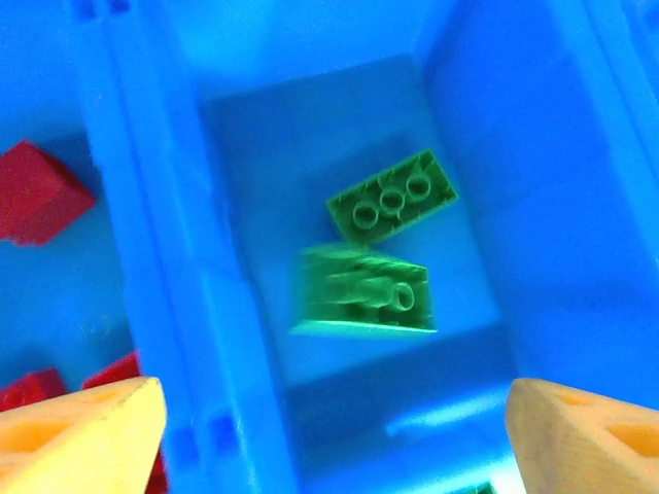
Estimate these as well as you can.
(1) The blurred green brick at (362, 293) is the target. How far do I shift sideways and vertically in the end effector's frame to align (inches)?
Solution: Right by 0.5 inches and down by 1.4 inches.
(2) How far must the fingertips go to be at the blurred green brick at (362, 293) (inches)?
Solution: 3.4 inches.
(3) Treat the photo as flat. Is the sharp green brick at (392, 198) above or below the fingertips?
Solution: Above.
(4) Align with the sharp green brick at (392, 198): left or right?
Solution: Right.
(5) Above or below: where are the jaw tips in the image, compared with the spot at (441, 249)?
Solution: Below.
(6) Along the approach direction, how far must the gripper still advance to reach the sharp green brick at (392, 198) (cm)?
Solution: 13.2 centimetres.
